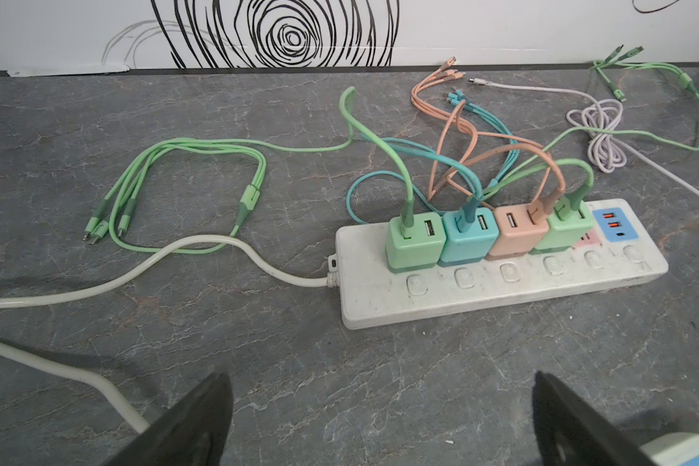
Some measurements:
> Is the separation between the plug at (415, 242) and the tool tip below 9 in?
yep
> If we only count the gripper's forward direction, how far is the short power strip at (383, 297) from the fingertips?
about 13.5 cm
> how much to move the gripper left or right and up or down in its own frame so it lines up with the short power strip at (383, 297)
right: 0.3 cm and down: 8.9 cm
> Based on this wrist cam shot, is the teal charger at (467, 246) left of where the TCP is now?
nope
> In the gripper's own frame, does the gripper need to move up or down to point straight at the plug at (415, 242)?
down
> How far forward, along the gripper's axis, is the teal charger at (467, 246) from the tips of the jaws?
about 14.4 cm
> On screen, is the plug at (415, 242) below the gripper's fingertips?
nope
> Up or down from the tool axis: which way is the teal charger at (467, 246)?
down
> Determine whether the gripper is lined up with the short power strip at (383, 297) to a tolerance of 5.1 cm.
nope
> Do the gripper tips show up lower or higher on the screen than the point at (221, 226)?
lower
